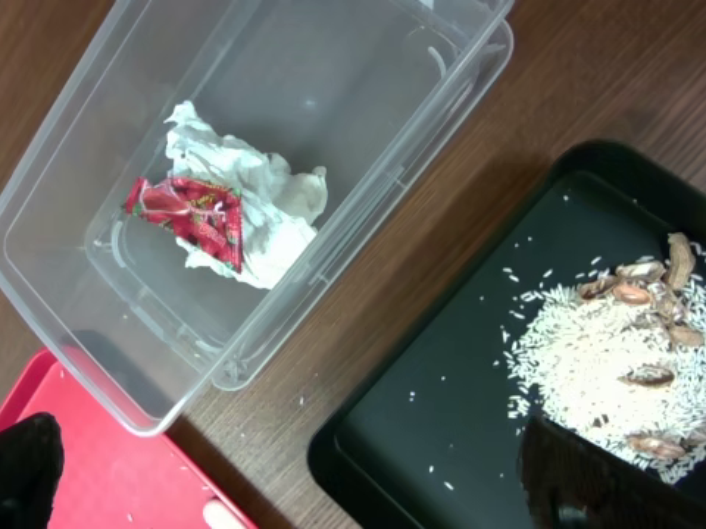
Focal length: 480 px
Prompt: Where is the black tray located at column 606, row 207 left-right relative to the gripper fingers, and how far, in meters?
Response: right 0.191 m

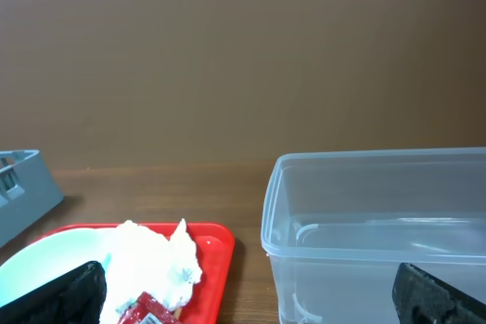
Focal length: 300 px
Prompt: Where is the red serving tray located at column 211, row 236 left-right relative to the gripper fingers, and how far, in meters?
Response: left 0.053 m

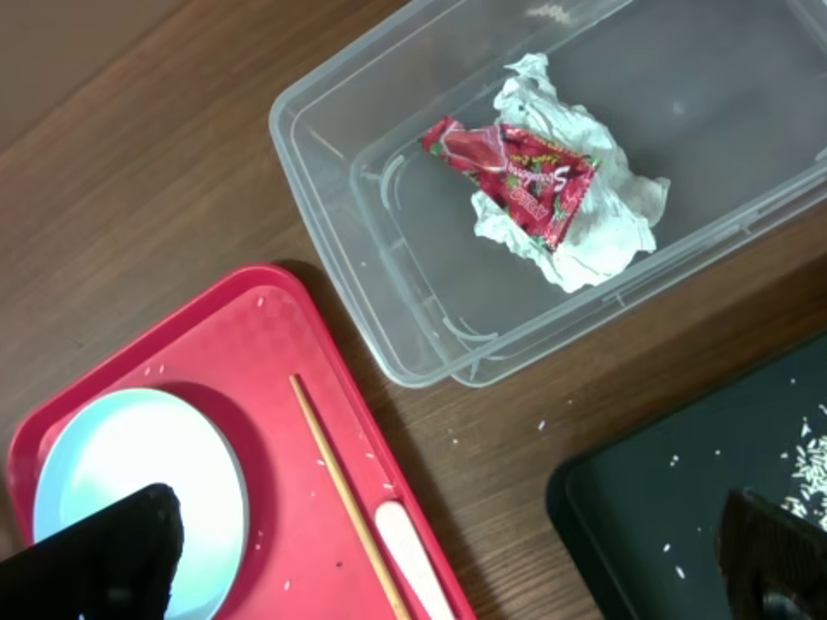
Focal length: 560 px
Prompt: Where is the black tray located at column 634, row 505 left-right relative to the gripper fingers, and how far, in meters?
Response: right 0.111 m

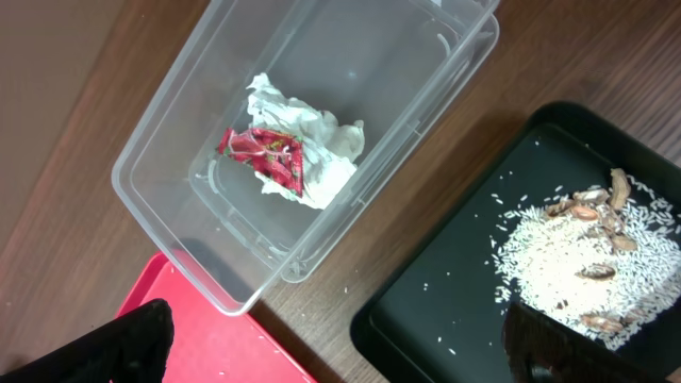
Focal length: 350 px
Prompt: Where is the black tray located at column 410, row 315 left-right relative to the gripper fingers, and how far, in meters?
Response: right 0.069 m

